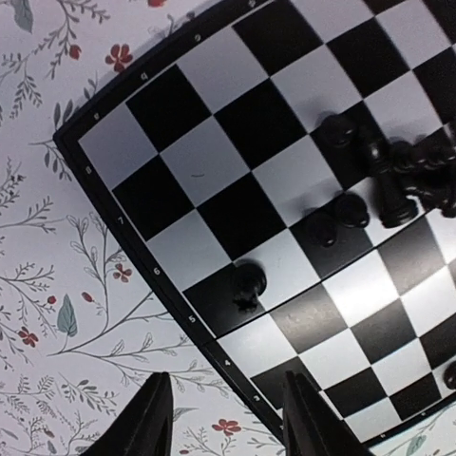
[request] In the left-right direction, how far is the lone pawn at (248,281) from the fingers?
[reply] Right: 0.4 inches
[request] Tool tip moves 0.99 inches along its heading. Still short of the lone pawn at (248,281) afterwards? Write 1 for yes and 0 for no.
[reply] 1
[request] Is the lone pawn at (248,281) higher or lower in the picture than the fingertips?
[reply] Higher
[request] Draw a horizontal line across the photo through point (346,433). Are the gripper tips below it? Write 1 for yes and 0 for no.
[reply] 0
